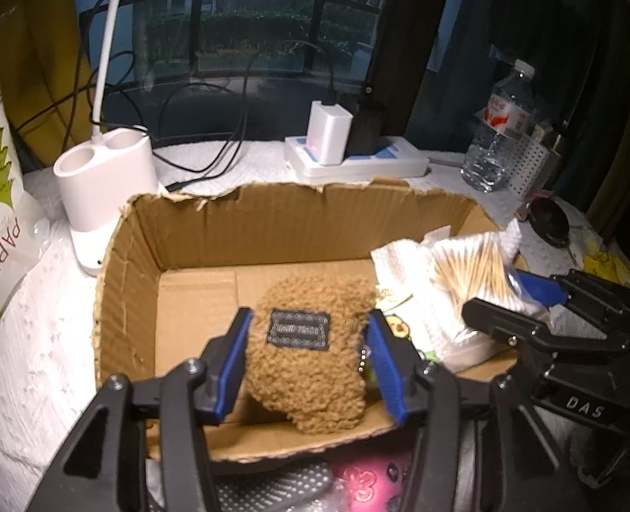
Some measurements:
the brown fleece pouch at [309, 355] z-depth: 0.095 meters
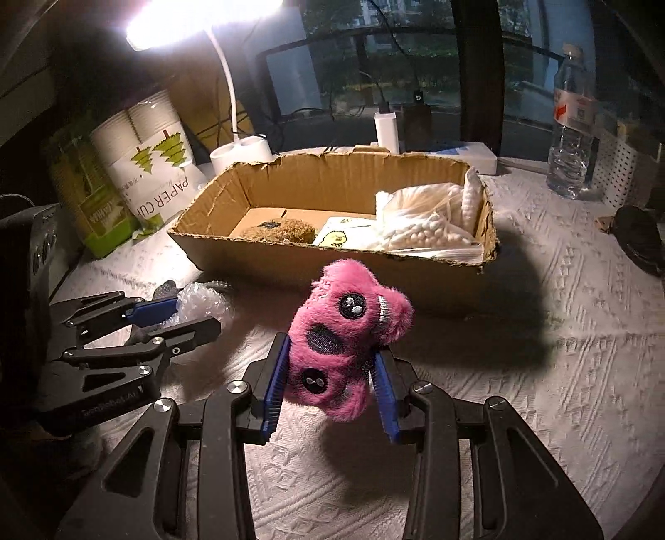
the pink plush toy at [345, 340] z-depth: 0.103 meters
